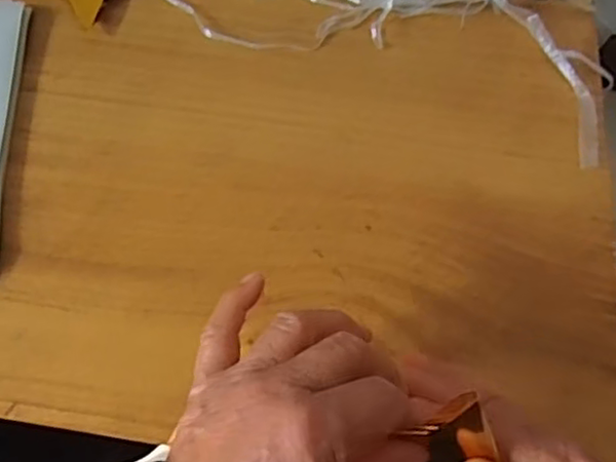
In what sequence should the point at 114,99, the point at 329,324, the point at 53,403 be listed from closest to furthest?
the point at 329,324 → the point at 53,403 → the point at 114,99

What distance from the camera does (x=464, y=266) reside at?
17.17 inches

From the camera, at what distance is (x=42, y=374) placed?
0.385 metres

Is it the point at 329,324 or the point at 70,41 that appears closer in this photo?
the point at 329,324

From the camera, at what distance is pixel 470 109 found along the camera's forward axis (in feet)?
1.579

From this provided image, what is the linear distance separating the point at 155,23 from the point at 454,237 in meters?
0.264

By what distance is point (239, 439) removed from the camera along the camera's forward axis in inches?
9.39

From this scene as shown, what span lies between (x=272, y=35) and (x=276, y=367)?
0.995 feet

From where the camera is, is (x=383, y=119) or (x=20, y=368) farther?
(x=383, y=119)

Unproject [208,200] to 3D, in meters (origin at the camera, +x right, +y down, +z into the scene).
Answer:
(-0.066, -0.021, 0.437)

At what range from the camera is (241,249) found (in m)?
0.428

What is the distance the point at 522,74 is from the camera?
0.497 meters

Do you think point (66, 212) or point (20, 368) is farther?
point (66, 212)

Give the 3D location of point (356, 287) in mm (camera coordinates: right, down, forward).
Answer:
(29, 34, 425)

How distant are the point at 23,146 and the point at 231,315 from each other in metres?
0.240

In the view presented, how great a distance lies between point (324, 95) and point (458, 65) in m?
0.104

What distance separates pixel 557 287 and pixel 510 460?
7.28 inches

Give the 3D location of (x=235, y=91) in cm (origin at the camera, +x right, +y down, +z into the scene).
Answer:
(-5.2, -9.9, 46.7)

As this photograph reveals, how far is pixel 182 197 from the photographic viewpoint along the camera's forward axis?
17.14 inches

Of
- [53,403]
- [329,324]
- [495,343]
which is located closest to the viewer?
[329,324]

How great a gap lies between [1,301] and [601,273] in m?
0.371

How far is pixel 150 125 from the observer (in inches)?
17.86

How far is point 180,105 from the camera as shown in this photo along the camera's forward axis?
460 mm
